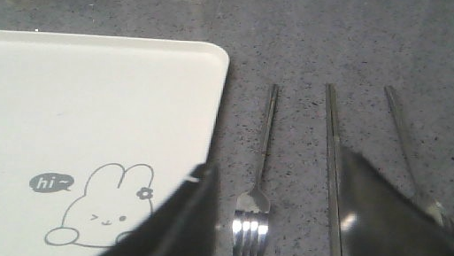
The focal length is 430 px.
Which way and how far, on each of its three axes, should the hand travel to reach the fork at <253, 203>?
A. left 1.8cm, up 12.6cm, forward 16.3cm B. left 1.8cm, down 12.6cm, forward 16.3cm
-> B.
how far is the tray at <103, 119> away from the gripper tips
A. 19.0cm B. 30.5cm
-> B.
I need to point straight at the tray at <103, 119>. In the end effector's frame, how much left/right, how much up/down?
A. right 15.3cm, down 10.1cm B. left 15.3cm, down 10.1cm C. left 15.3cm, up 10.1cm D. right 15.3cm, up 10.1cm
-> B.
